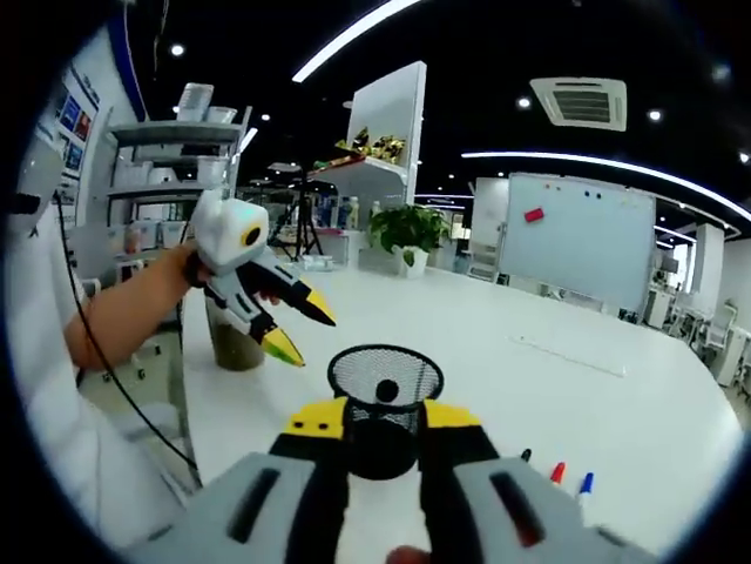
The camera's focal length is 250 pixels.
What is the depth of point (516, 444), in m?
0.202
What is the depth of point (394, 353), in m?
0.220
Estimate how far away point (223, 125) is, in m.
1.438
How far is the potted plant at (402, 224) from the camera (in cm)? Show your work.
True size ~ 25.4 cm
Opposite edges: (388, 209), (429, 253)
Apparent size = sqrt((429 - 388)**2 + (253 - 209)**2) = 60 px
Depth = focal length * true size / apparent size = 250 * 25.4 / 60 = 105.8 cm
